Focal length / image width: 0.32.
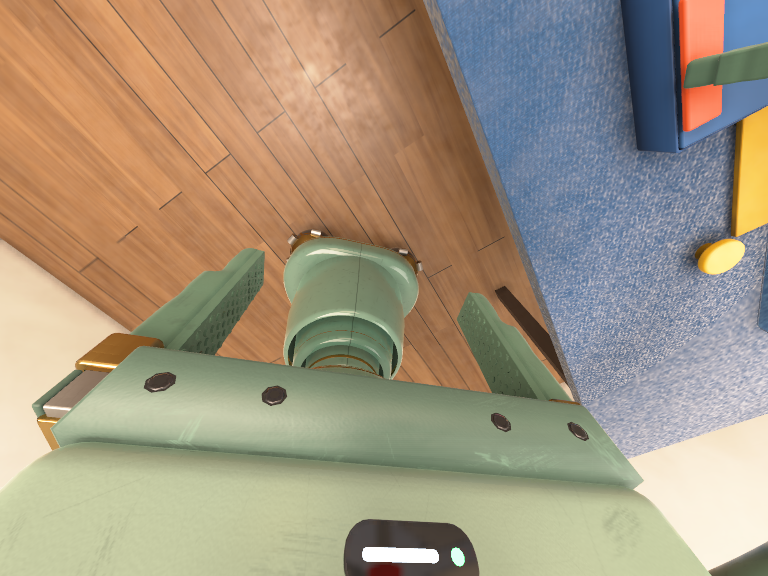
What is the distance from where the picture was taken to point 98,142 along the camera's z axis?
2.990 feet

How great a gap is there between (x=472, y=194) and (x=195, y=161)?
999 millimetres

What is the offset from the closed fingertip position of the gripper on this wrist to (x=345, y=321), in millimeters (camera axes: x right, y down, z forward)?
(-84, 80, 509)

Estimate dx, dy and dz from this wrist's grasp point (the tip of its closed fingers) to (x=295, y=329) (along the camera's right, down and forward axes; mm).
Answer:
(-207, 101, 518)

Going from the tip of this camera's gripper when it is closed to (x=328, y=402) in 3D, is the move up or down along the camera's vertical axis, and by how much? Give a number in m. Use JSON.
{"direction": "down", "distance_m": 0.024}

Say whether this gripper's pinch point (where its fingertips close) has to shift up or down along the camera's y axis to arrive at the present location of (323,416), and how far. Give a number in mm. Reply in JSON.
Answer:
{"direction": "down", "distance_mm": 25}

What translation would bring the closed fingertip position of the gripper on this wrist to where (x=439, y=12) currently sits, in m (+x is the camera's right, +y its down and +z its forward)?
(0.062, -0.268, 0.116)

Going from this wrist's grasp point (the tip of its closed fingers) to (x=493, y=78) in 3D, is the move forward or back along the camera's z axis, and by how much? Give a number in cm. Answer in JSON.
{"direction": "forward", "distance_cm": 14.1}

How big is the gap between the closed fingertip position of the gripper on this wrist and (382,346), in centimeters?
53.3

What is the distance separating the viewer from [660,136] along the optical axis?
0.981 feet

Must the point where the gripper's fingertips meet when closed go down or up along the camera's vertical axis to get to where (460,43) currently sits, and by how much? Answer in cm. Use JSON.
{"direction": "up", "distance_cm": 24.6}

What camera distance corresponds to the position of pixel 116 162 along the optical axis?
3.091ft

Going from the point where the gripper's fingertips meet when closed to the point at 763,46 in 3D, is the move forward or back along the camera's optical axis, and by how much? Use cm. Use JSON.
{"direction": "forward", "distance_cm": 3.9}

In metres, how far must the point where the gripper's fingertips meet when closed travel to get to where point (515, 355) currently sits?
0.08

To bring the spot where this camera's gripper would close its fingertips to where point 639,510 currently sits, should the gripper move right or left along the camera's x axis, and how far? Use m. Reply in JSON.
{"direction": "right", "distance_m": 0.057}

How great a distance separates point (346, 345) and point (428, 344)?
848mm

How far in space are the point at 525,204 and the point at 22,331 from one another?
161.0 cm

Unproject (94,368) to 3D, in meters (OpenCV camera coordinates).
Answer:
(-0.065, 0.018, 0.062)

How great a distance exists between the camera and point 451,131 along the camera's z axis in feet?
3.12

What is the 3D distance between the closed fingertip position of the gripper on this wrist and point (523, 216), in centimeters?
30.6
